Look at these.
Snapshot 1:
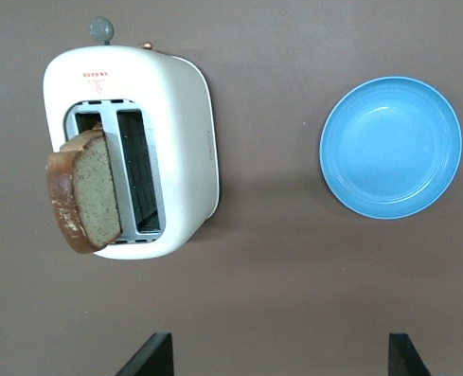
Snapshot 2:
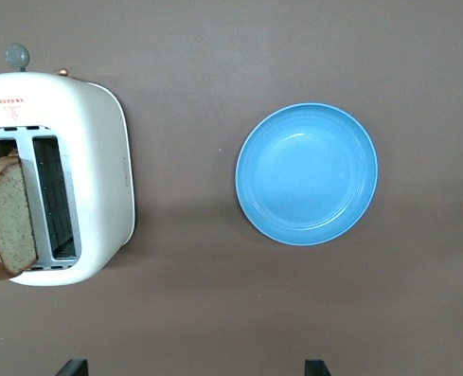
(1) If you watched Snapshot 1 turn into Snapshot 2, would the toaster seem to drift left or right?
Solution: left
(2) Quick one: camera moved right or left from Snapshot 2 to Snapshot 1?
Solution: left
